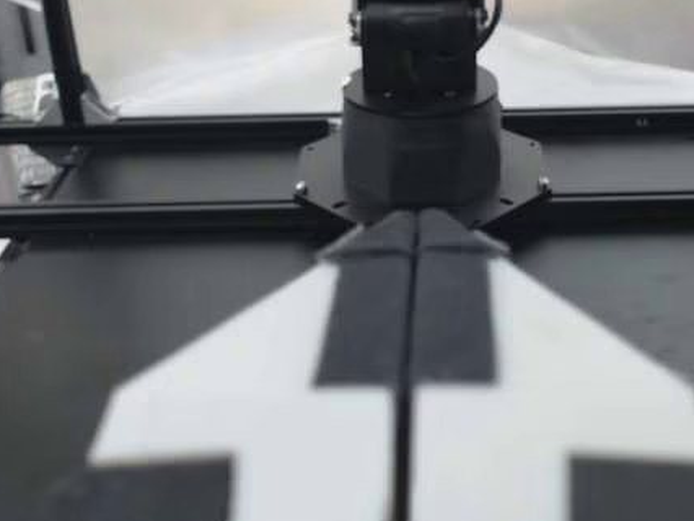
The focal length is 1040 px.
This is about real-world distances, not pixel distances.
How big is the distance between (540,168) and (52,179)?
0.422 metres

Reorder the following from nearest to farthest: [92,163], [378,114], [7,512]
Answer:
[7,512] < [378,114] < [92,163]

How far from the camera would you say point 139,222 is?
825 millimetres

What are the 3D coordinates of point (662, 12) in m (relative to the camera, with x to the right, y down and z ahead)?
(0.314, -0.248, 1.017)

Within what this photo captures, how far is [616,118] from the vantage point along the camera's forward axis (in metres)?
0.897

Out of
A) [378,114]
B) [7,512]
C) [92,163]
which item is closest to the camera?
[7,512]

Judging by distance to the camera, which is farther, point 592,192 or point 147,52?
point 147,52

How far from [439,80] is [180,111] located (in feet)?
1.253

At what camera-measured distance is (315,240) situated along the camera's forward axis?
2.614ft

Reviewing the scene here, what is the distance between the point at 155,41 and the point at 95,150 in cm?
15.5

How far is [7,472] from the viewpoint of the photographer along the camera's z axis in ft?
1.902

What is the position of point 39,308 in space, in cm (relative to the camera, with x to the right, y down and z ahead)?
(-21.0, 3.3, 72.6)

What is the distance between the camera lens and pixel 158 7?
1.038 meters

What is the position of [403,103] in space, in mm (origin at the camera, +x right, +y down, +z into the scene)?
(40, -113, 744)

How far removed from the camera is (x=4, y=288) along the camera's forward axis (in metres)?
0.753

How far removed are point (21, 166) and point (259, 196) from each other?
0.248m

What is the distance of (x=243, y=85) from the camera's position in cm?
106.2

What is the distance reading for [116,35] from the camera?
104.6cm

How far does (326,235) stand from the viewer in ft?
2.598

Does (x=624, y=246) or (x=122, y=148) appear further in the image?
(x=122, y=148)

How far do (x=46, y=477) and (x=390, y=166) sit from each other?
0.320 metres

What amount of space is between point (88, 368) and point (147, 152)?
0.338m

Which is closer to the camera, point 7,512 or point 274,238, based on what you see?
point 7,512
